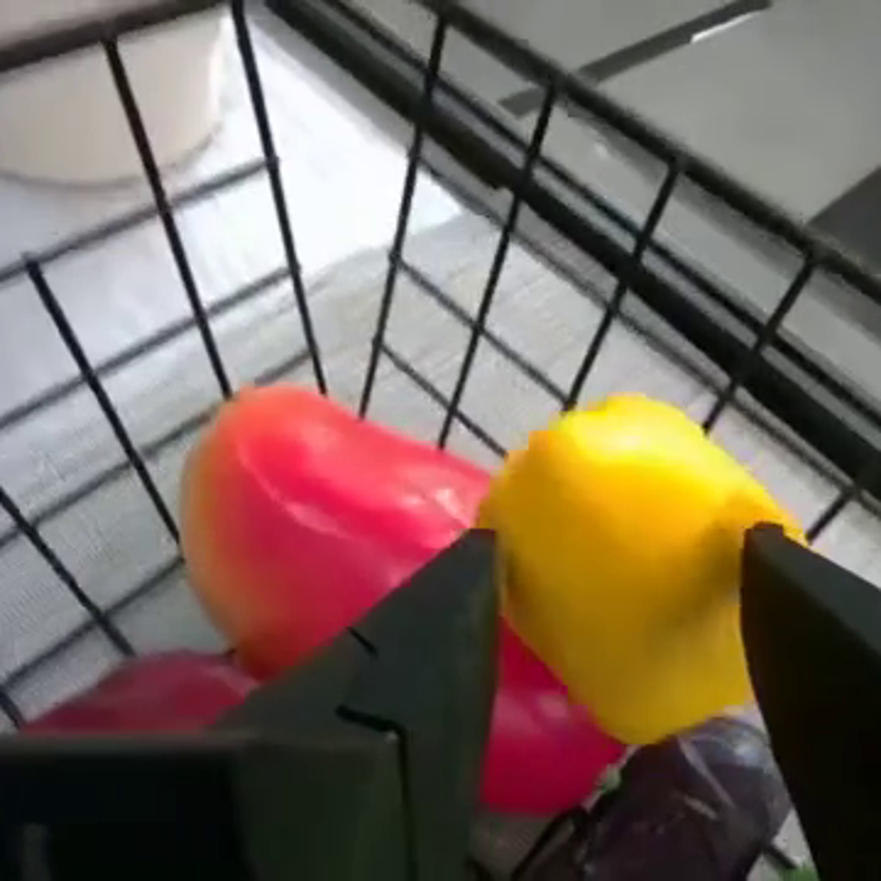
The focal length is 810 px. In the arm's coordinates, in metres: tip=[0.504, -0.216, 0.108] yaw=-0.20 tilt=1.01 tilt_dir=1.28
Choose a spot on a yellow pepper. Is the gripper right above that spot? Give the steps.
Yellow pepper: at (617, 588)
Where the gripper would land: (641, 575)
Error right in the picture ≈ -0.003 m
Error up in the picture ≈ -0.003 m
Picture right, in the arm's axes = (cos(yaw), sin(yaw)) = (cos(-0.20), sin(-0.20)) = (0.980, -0.199)
Picture up, in the arm's axes = (-sin(yaw), cos(yaw)) = (0.199, 0.980)
Move = error right × picture right + error up × picture up = -0.003 × (0.980, -0.199) + (-0.003) × (0.199, 0.980) = (-0.004, -0.002) m
Target = tip + move = (0.504, -0.216) + (-0.004, -0.002) = (0.500, -0.218) m
Distance to move = √((-0.004)² + (-0.002)²) = 0.004 m
Lined up (within 0.02 m)? 0.004 < 0.02, so yes
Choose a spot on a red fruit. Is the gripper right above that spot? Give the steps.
Red fruit: at (314, 539)
Where the gripper would land: (641, 575)
Error right in the picture ≈ -0.052 m
Error up in the picture ≈ 0.023 m
Picture right, in the arm's axes = (cos(yaw), sin(yaw)) = (cos(-0.20), sin(-0.20)) = (0.980, -0.199)
Picture up, in the arm's axes = (-sin(yaw), cos(yaw)) = (0.199, 0.980)
Move = error right × picture right + error up × picture up = -0.052 × (0.980, -0.199) + 0.023 × (0.199, 0.980) = (-0.046, 0.033) m
Target = tip + move = (0.504, -0.216) + (-0.046, 0.033) = (0.458, -0.183) m
Distance to move = √((-0.046)² + 0.033²) = 0.057 m
Lined up (within 0.02 m)? 0.057 ≥ 0.02, so no
